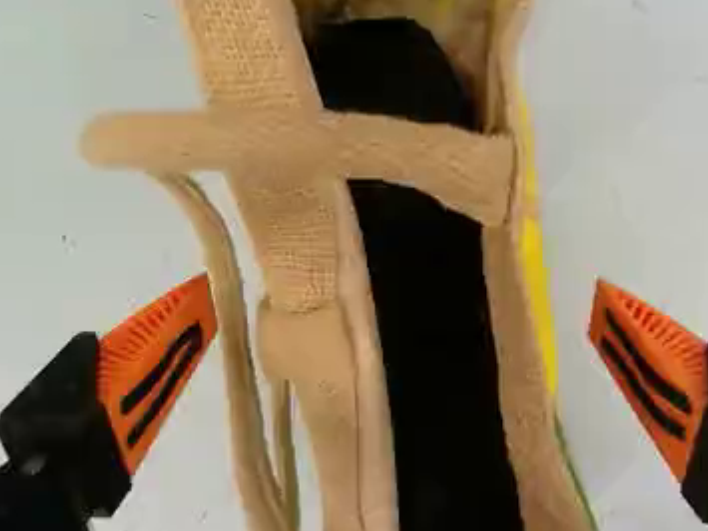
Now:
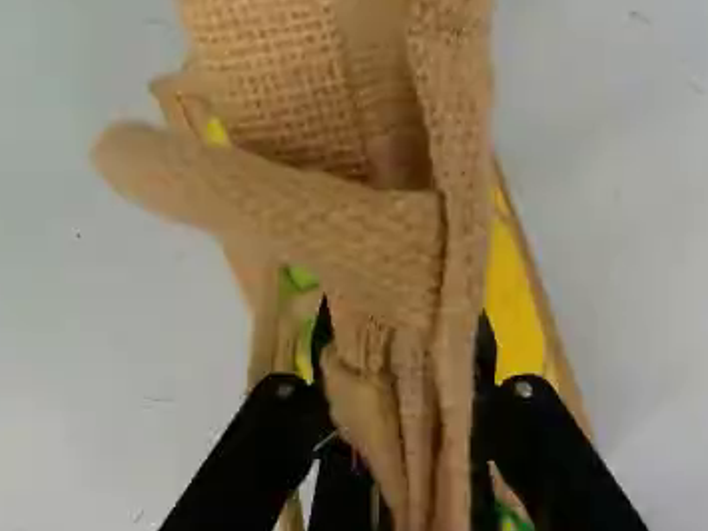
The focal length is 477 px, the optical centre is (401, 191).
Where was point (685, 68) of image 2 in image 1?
[695, 63]
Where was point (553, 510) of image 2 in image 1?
on the gripper
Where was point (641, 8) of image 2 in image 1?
[650, 1]
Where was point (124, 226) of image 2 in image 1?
[112, 228]
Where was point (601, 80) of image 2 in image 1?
[608, 76]
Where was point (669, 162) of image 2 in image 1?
[679, 161]
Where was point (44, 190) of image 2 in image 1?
[29, 191]
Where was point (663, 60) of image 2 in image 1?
[673, 55]
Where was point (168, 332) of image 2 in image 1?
hidden
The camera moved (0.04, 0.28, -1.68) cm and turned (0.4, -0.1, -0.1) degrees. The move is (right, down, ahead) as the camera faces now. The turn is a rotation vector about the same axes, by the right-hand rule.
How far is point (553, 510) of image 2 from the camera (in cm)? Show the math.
Match in image 1: it moves with the camera, so can't triangulate
Estimated depth ~ 10.3 cm
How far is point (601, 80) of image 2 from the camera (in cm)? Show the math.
Match in image 1: (608, 76)
Lens distortion: small
Without the rotation = (608, 76) rotated by (-0.4, 0.1, 0.1) degrees = (609, 80)
Shift in x = 609 - 601 = 8 px, too small to triangulate
Estimated depth ~ 42.4 cm
